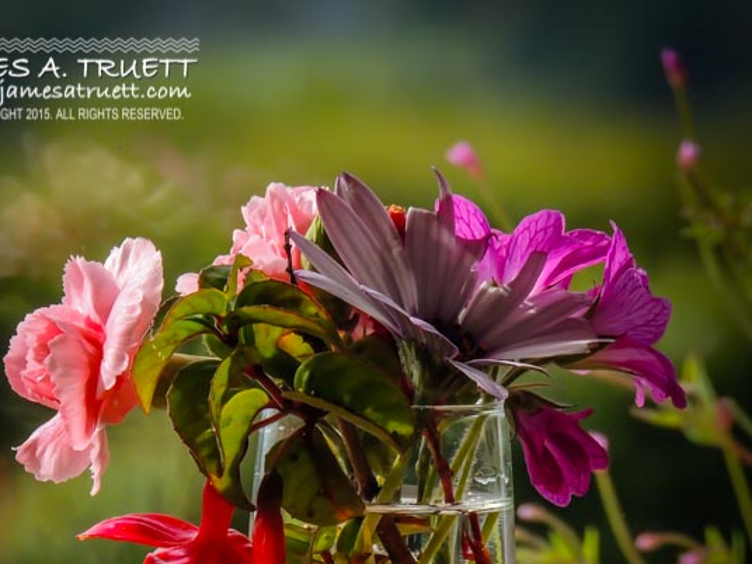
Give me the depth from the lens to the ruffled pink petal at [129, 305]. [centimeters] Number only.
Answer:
36.3
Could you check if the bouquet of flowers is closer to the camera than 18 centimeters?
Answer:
No
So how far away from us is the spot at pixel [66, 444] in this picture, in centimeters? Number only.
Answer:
37.1
